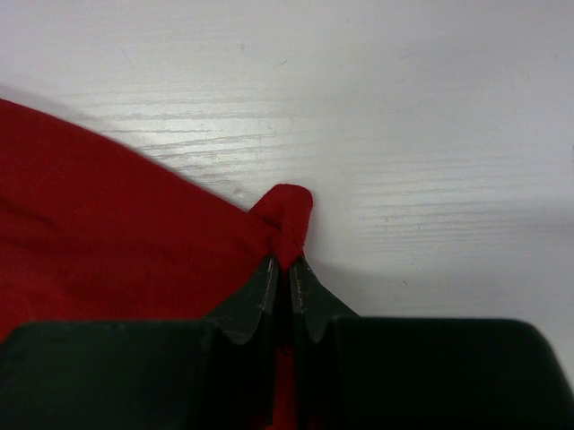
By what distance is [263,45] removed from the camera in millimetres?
150

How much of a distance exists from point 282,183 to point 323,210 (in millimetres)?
21

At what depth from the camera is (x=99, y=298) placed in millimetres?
151

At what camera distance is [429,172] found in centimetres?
14.6

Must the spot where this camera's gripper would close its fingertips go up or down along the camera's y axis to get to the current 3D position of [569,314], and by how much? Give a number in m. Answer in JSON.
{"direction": "down", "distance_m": 0.021}

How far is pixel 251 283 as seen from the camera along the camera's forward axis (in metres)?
0.107

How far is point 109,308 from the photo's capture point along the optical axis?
0.151 metres

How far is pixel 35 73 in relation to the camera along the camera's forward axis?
0.530 ft

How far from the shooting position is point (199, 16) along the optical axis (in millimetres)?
152

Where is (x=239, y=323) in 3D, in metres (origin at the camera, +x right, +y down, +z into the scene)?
(-0.010, 0.024, 0.077)

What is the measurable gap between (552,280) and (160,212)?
6.46 inches

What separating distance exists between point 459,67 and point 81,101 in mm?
165

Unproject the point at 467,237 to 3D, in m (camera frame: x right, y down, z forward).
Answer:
(0.076, 0.010, 0.146)

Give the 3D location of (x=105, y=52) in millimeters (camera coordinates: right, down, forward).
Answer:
(-80, -73, 157)

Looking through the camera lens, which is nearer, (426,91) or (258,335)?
(258,335)

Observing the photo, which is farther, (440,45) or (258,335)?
(440,45)

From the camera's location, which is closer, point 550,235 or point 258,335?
point 258,335

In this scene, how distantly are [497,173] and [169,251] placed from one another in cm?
14.0

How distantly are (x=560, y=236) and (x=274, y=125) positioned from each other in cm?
12.6

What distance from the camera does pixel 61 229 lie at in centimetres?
15.2

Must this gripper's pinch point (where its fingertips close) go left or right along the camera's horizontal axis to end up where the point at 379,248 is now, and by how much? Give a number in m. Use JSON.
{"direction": "right", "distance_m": 0.041}

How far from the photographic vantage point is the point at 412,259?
0.149 m

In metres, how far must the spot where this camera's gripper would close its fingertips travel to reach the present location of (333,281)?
0.023

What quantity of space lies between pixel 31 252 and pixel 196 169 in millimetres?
80

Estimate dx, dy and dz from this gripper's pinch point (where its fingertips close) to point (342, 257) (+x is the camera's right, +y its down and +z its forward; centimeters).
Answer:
(2.5, -0.2, 0.2)
